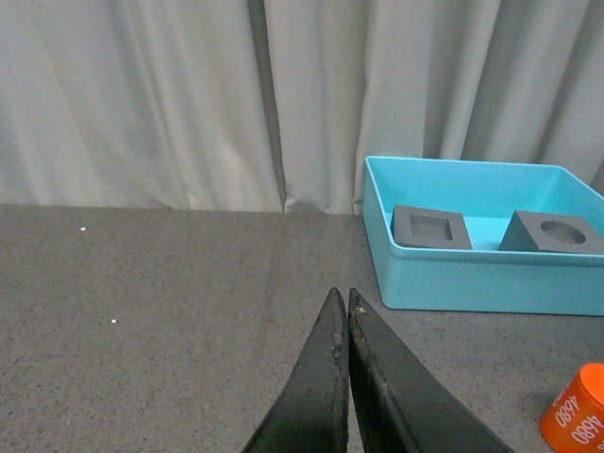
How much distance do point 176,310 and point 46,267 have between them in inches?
8.24

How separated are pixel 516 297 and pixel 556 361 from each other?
77 millimetres

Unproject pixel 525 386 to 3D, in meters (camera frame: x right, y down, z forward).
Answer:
(0.228, 0.157, 0.380)

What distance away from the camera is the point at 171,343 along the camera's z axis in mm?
410

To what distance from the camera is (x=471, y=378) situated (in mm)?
387

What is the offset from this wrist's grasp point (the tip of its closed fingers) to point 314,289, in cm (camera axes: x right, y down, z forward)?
(0.7, 5.6, 38.9)

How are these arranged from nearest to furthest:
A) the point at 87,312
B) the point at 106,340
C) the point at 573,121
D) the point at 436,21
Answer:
the point at 106,340
the point at 87,312
the point at 436,21
the point at 573,121

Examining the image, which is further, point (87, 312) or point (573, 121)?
point (573, 121)

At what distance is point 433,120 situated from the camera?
577 millimetres

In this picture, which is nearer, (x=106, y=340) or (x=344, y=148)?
(x=106, y=340)

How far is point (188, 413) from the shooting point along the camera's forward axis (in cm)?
34.6

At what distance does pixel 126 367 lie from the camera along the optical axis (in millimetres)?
383

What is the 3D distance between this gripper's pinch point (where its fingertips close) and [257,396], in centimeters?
30.1

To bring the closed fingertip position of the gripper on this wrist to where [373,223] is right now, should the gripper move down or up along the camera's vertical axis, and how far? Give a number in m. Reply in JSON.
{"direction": "up", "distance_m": 0.031}

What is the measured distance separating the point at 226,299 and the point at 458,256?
10.85 inches

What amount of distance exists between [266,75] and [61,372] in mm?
443

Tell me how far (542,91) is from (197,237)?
564mm

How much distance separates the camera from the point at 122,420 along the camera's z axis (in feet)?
1.109

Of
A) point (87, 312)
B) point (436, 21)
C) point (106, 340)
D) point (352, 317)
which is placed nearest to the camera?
point (352, 317)

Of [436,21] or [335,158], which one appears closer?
[436,21]

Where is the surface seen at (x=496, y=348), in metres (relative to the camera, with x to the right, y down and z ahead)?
(0.220, 0.131, 0.420)

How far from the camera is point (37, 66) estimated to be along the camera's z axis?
1.678 feet

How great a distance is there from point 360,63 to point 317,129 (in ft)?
0.355

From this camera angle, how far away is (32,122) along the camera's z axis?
1.823 ft

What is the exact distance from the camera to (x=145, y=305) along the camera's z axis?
1.497ft

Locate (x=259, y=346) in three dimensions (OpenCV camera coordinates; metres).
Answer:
(-0.046, 0.125, 0.411)

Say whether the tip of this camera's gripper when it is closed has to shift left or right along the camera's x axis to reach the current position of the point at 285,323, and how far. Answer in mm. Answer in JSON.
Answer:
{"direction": "left", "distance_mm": 29}
